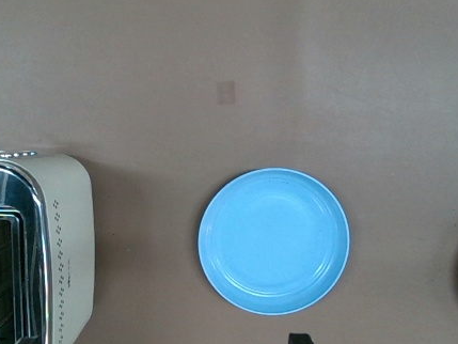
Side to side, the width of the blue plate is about 200 millimetres.
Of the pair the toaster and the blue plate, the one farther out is the blue plate.
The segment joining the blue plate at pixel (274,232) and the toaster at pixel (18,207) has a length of 328 millimetres.
